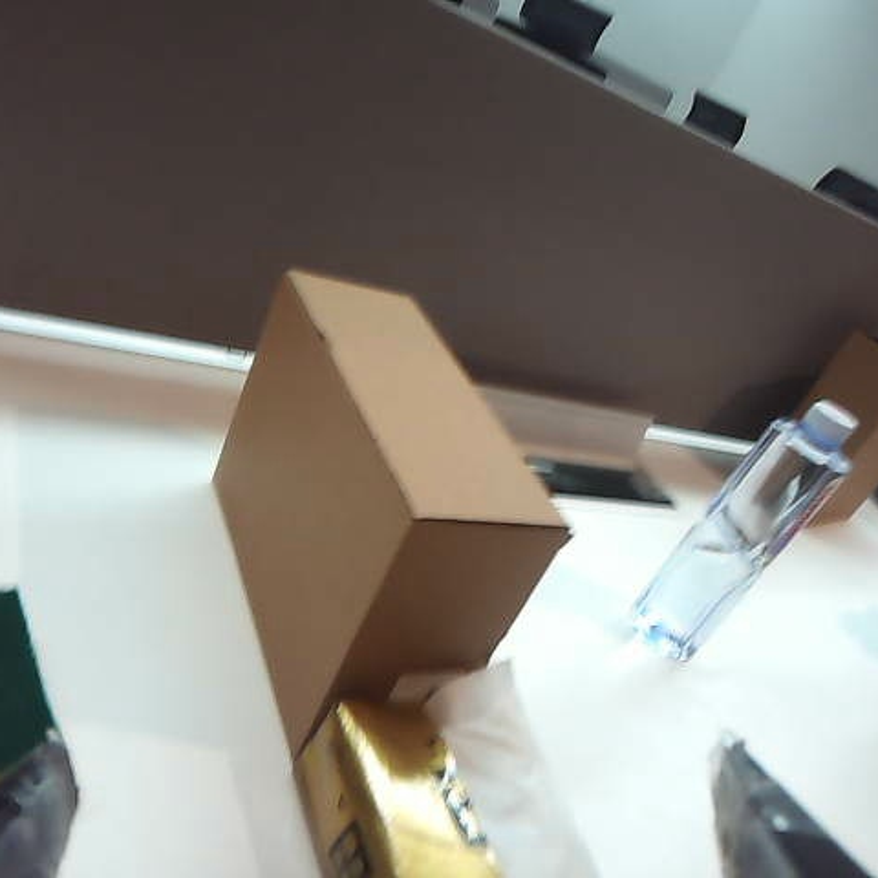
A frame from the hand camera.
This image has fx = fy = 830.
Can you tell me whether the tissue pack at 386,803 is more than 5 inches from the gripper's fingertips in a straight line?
yes
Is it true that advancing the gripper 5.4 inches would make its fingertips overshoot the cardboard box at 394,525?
no
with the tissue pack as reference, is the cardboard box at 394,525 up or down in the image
up
